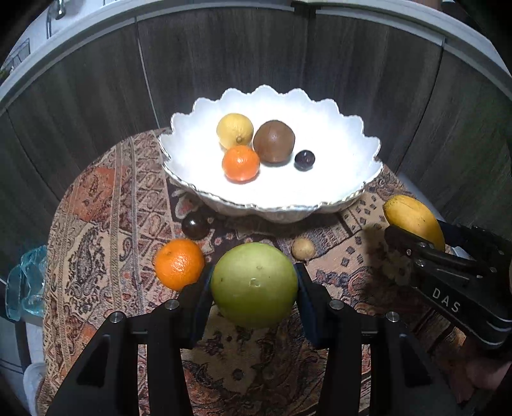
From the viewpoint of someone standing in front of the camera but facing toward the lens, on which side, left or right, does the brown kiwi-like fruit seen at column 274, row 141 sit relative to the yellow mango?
Right
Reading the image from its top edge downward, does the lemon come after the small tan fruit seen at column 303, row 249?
No
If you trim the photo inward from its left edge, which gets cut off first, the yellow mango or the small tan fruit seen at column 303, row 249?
The small tan fruit
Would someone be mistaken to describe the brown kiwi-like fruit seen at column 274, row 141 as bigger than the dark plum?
No
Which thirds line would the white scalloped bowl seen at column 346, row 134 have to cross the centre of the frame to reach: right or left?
Left
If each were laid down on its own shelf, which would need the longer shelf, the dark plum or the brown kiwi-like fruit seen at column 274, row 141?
The brown kiwi-like fruit
